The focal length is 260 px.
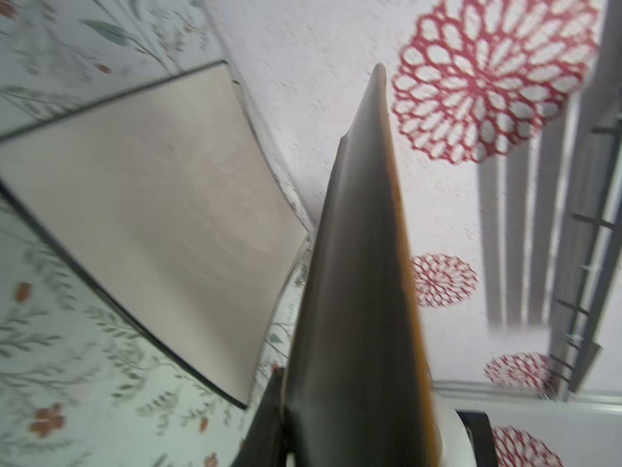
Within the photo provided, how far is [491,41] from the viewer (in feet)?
0.901

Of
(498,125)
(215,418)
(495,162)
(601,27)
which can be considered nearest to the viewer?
(215,418)

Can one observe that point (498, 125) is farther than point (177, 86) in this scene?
Yes

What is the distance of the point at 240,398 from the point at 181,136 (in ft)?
0.683

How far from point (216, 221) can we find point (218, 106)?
11.5 cm

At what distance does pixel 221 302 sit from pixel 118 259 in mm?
89

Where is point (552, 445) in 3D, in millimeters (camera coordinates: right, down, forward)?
(602, 493, 644)

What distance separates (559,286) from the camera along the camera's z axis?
0.467 m

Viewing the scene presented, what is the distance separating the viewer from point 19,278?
130 mm

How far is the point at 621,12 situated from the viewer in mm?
240

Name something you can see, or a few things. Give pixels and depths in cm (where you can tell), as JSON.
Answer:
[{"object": "black-backed square plate", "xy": [357, 282]}, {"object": "cream plate", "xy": [140, 227], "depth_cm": 18.4}]

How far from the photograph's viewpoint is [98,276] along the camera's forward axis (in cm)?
15.8

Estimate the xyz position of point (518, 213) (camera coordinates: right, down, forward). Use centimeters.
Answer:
(32.0, -2.9, 39.7)

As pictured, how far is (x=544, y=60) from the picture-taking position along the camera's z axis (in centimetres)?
27.5

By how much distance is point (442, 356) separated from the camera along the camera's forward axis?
2.393ft

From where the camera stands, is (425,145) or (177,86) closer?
(177,86)

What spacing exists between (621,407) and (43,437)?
105.4 centimetres

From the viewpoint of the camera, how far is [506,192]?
0.381 meters
